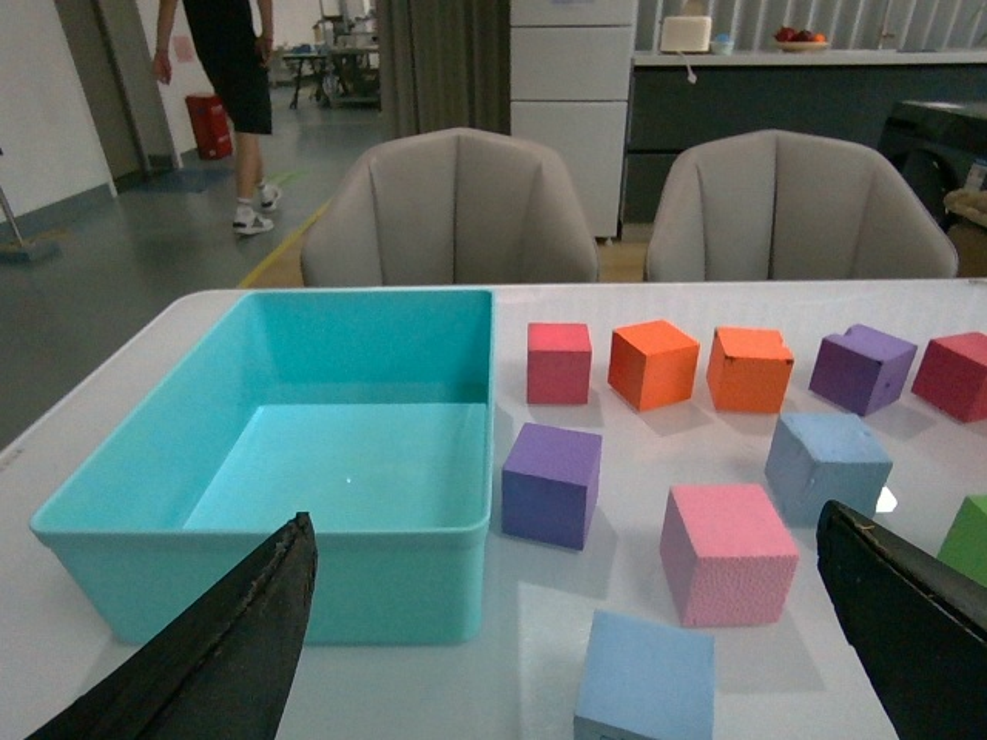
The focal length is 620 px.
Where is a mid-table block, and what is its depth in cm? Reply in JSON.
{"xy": [828, 467], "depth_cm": 41.9}
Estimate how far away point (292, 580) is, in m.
0.089
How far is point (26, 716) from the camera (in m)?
0.335
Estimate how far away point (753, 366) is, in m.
0.551
